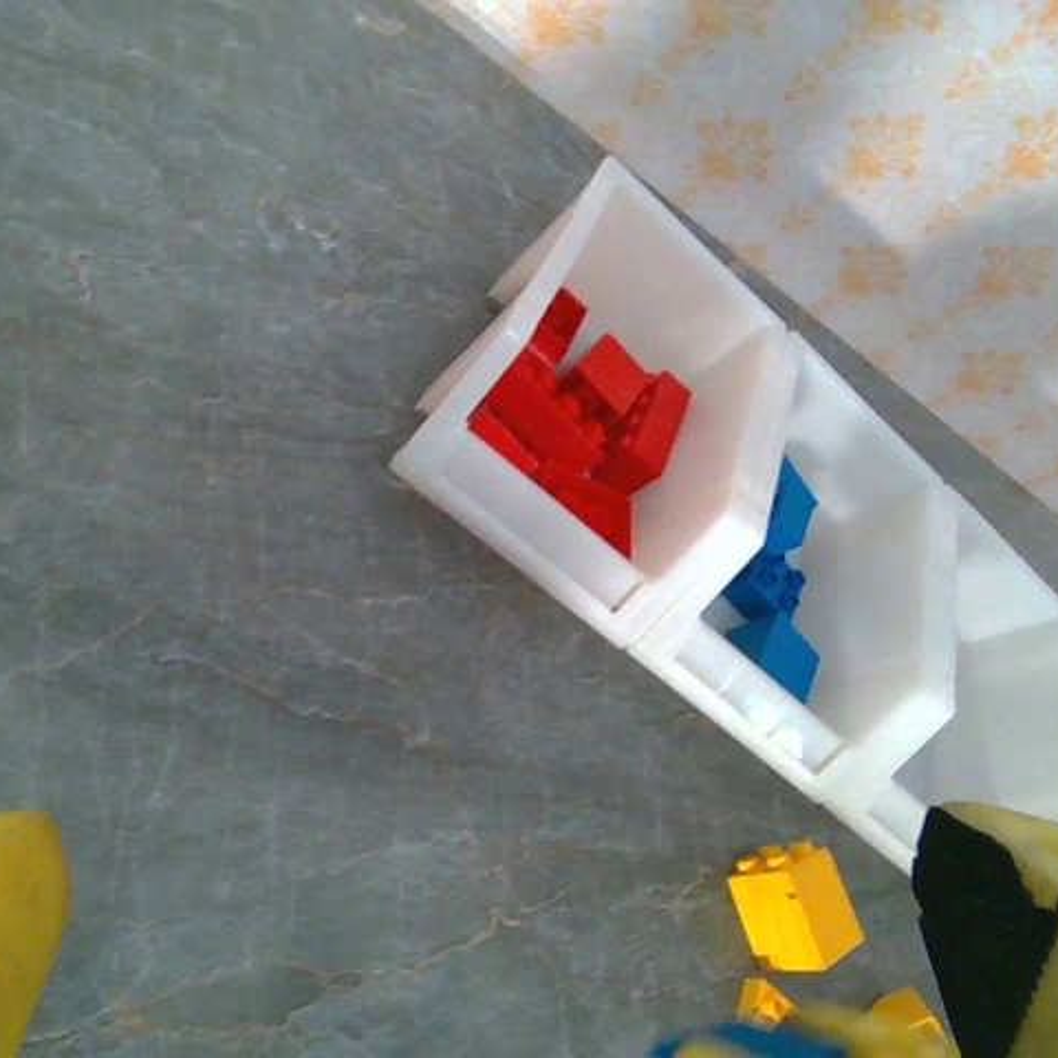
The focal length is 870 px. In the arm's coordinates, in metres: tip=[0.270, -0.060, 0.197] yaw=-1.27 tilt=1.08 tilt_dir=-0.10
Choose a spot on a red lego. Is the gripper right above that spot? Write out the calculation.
Red lego: pixel (644, 441)
Spot straight below the gripper: (79, 937)
Offset right in the image ≈ 0.195 m
Offset up in the image ≈ 0.209 m
Image right, in the arm's axes = (cos(yaw), sin(yaw)) = (cos(-1.27), sin(-1.27)) = (0.296, -0.955)
Image up, in the arm's axes = (-sin(yaw), cos(yaw)) = (0.955, 0.296)
Move = offset right × image right + offset up × image up = 0.195 × (0.296, -0.955) + 0.209 × (0.955, 0.296) = (0.257, -0.124) m
Goal = tip + move = (0.270, -0.060) + (0.257, -0.124) = (0.527, -0.184) m
Length of the move = √(0.257² + (-0.124)²) = 0.285 m
Lined up (within 0.02 m)? 0.285 ≥ 0.02, so no
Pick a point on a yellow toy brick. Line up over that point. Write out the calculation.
Yellow toy brick: pixel (790, 893)
Spot straight below the gripper: (79, 937)
Offset right in the image ≈ 0.257 m
Offset up in the image ≈ 0.021 m
Image right, in the arm's axes = (cos(yaw), sin(yaw)) = (cos(-1.27), sin(-1.27)) = (0.296, -0.955)
Image up, in the arm's axes = (-sin(yaw), cos(yaw)) = (0.955, 0.296)
Move = offset right × image right + offset up × image up = 0.257 × (0.296, -0.955) + 0.021 × (0.955, 0.296) = (0.096, -0.239) m
Goal = tip + move = (0.270, -0.060) + (0.096, -0.239) = (0.366, -0.299) m
Length of the move = √(0.096² + (-0.239)²) = 0.258 m
Already lined up (within 0.02 m)? 0.258 ≥ 0.02, so no
